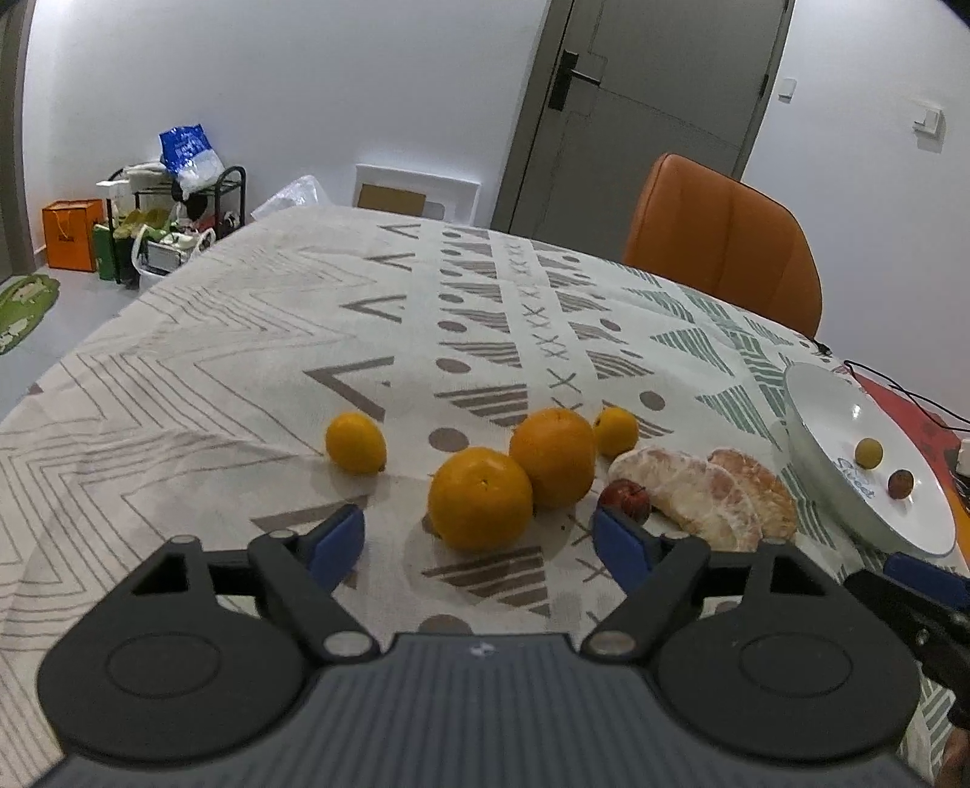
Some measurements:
> Which is further into the scene, the small orange or the worktop?
(A) the small orange (B) the worktop
B
> How wide should I open the fingers to get around the small orange?
(A) 11.8 centimeters (B) 5.5 centimeters (C) 2.5 centimeters (D) 25.4 centimeters
C
> When you look at this picture and think about how far things are from the camera, which would you say is nearer, the cloth or the orange chair?
(A) the orange chair (B) the cloth
B
> I need the actual distance from the orange chair at (728, 243) to the worktop at (243, 364), not the on-screen one.
(A) 82.2 centimeters (B) 310.4 centimeters (C) 603.3 centimeters (D) 159.7 centimeters
A
